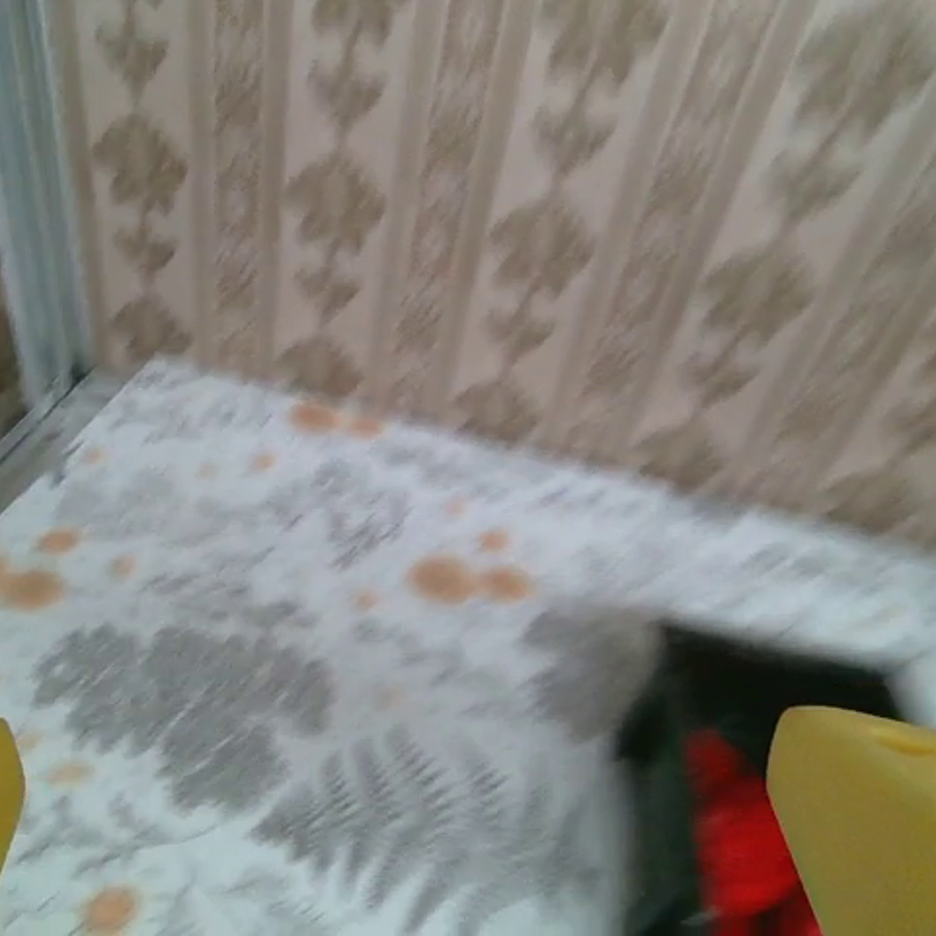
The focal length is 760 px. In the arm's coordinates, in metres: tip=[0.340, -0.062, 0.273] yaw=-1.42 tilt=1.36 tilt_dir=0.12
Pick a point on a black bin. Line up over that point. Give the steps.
Black bin: at (662, 728)
Going straight down, the gripper lands: below the picture
Error right in the picture ≈ 0.151 m
Error up in the picture ≈ 0.144 m
Picture right, in the arm's axes = (cos(yaw), sin(yaw)) = (cos(-1.42), sin(-1.42)) = (0.150, -0.989)
Picture up, in the arm's axes = (-sin(yaw), cos(yaw)) = (0.989, 0.150)
Move = error right × picture right + error up × picture up = 0.151 × (0.150, -0.989) + 0.144 × (0.989, 0.150) = (0.165, -0.128) m
Goal = tip + move = (0.340, -0.062) + (0.165, -0.128) = (0.505, -0.190) m
Distance to move = √(0.165² + (-0.128)²) = 0.209 m
Lined up before moving (within 0.02 m)? 0.209 ≥ 0.02, so no
